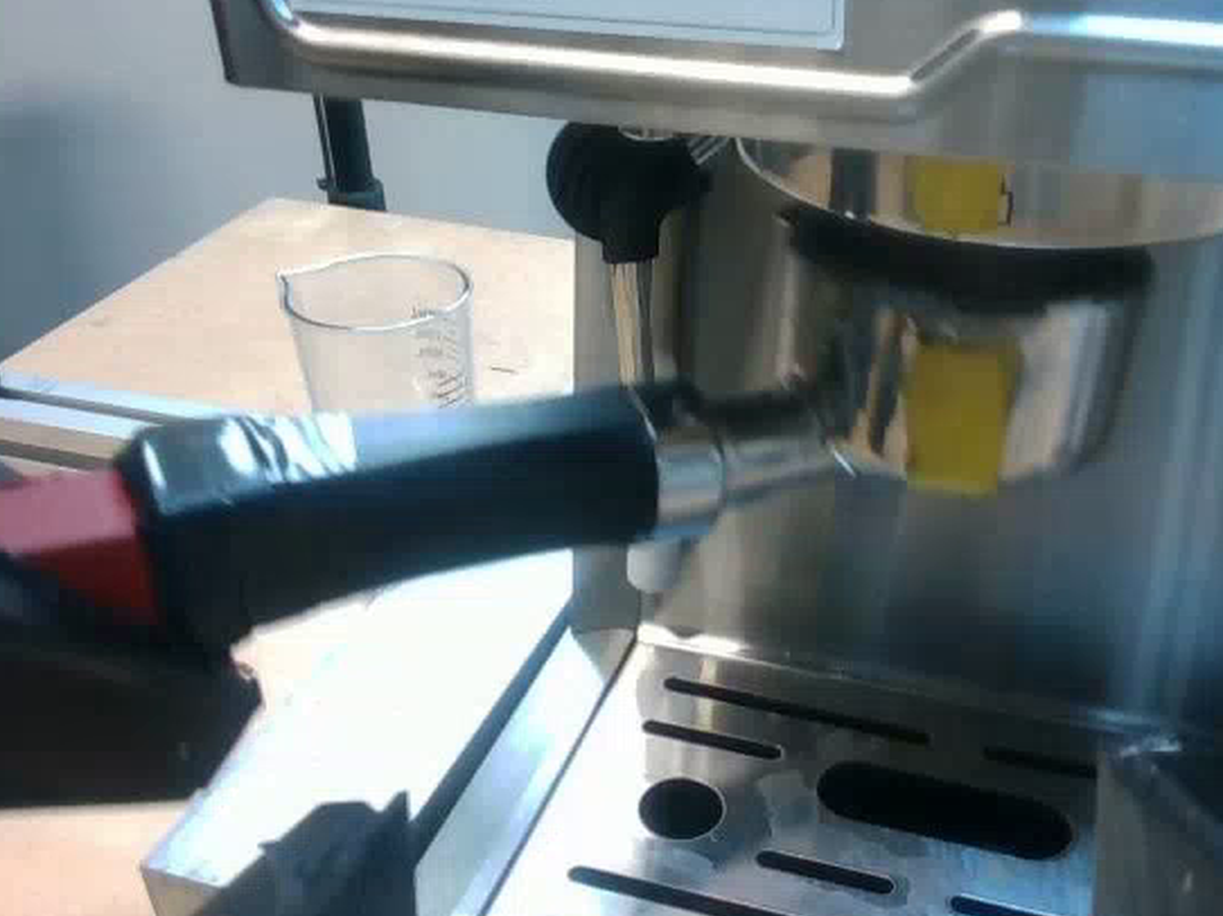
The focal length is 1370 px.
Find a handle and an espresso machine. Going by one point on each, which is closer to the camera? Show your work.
Handle: at (274, 517), depth: about 18.3 cm
Espresso machine: at (987, 732), depth: about 32.7 cm
Compare the depths: 18.3 < 32.7
Answer: handle
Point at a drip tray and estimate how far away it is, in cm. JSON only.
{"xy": [781, 872], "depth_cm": 29.3}
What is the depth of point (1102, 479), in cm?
29.8
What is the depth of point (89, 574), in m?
0.179
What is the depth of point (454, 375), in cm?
40.3
